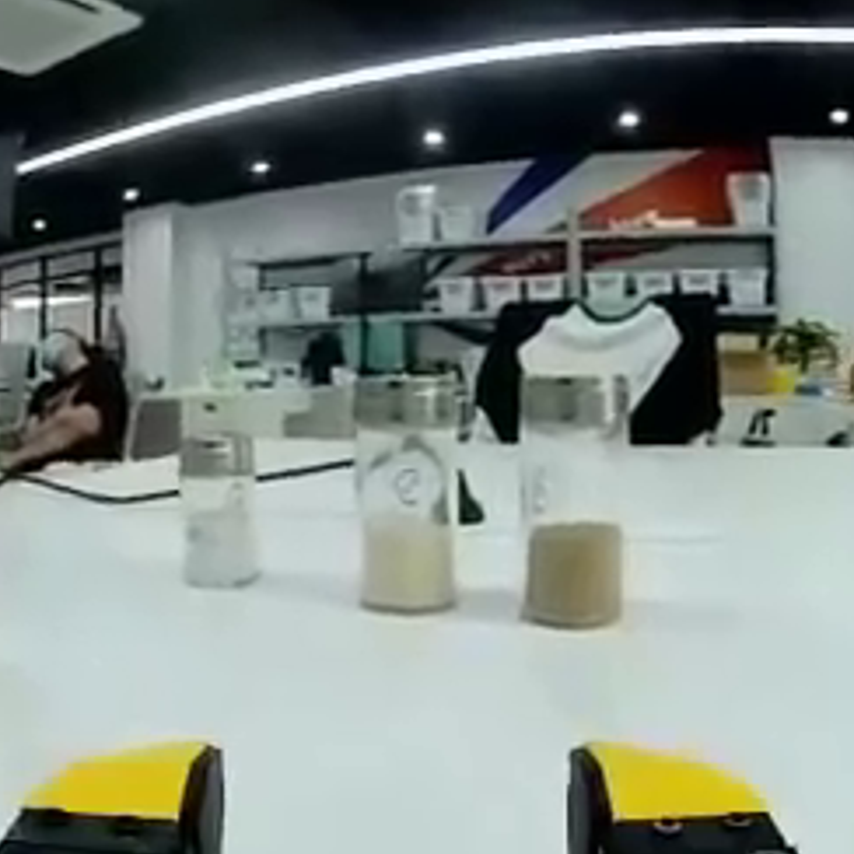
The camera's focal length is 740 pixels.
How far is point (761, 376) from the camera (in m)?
2.780
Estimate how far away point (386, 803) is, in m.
0.201
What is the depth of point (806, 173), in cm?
434.6
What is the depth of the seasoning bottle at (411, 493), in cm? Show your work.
Physical size ≈ 5.0 cm
Edges: (358, 493), (456, 493)
Size in the image = 456 - 358 = 98 px
Distance from the camera = focal length × physical size / size in the image = 740 × 5.0 / 98 = 37.8 cm
